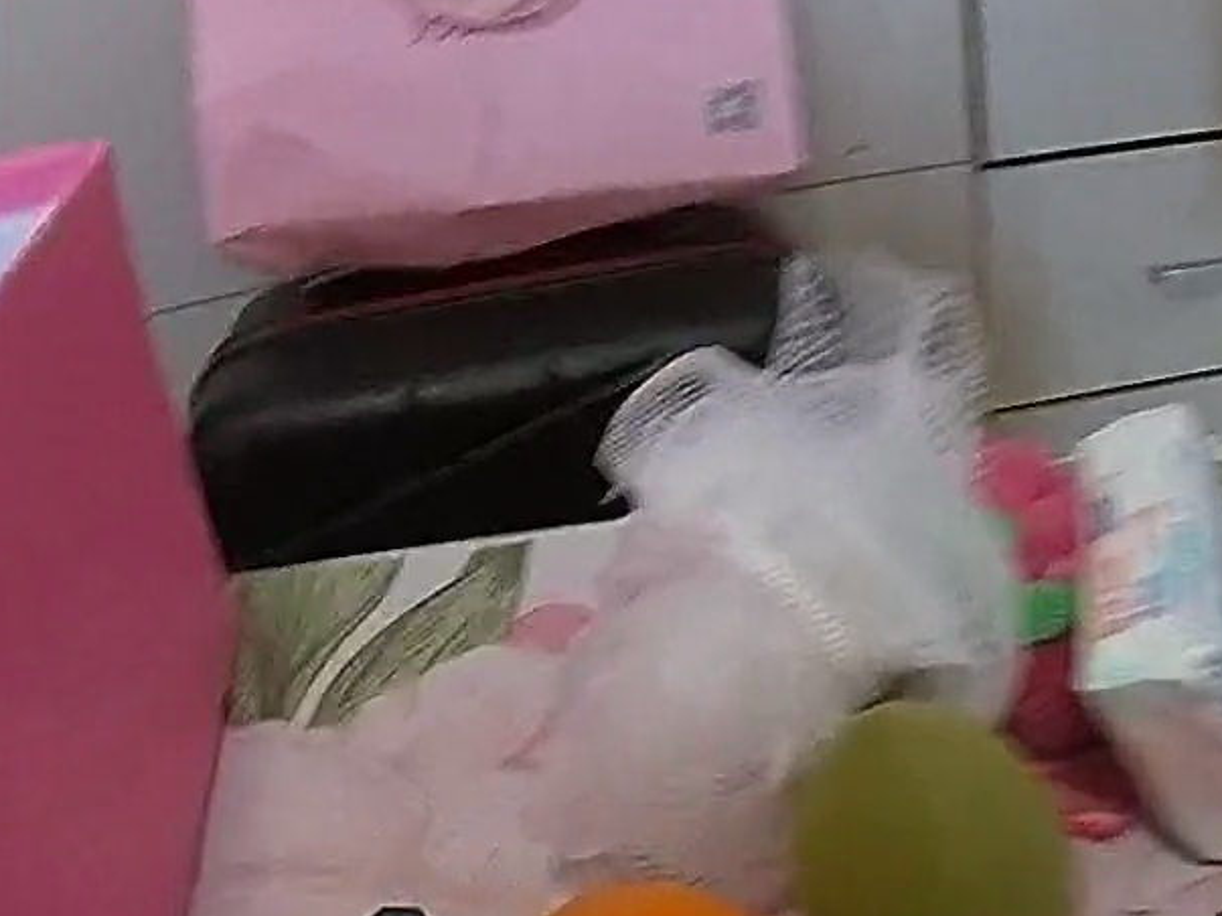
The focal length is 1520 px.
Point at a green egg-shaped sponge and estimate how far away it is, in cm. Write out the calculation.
Pixel: (933, 864)
Edges: (797, 872), (1073, 872)
Size in pixels = 1073 − 797 = 276 px
Actual size ≈ 3.9 cm
Depth = focal length × actual size / size in pixels = 1520 × 3.9 / 276 = 21.5 cm
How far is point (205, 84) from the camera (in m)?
0.727
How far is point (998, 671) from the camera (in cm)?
23.0
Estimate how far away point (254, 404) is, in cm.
74.9
